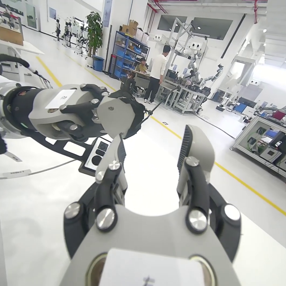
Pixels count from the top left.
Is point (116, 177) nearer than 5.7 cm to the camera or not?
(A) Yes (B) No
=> (B)
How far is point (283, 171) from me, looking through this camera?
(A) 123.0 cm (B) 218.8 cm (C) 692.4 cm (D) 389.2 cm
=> (B)
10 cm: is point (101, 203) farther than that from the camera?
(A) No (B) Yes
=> (A)
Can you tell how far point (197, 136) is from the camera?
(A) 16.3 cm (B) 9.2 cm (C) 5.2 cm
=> (B)
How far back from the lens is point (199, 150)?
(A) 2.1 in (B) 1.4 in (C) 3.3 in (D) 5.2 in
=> (C)
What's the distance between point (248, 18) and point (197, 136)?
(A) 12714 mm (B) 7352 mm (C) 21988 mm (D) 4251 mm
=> (B)
